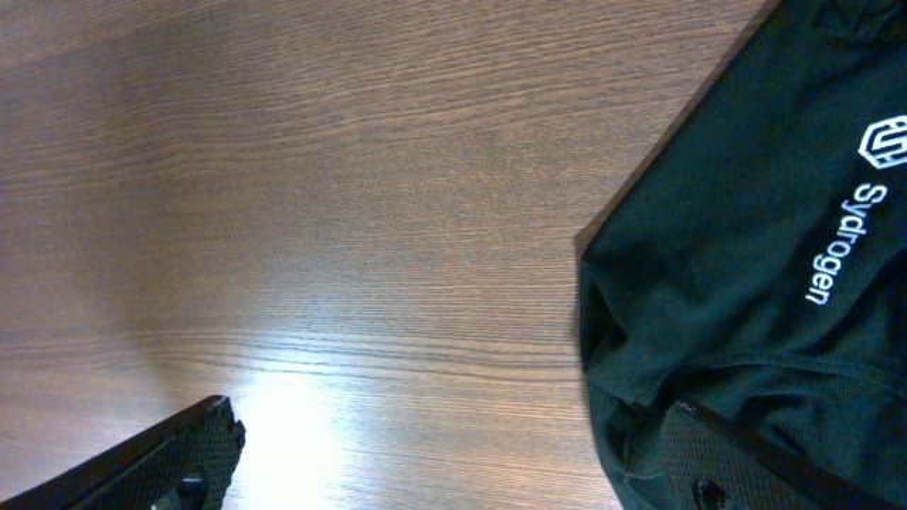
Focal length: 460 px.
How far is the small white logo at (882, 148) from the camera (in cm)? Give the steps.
Actual span ≈ 2.2 cm
Edges: (882, 121), (882, 167)
Span in pixels = 167 − 121 = 46 px
Depth = focal length × actual span / span in pixels = 460 × 2.2 / 46 = 22.0 cm
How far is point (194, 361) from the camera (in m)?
0.40
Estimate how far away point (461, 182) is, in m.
0.29
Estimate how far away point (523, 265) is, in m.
0.29
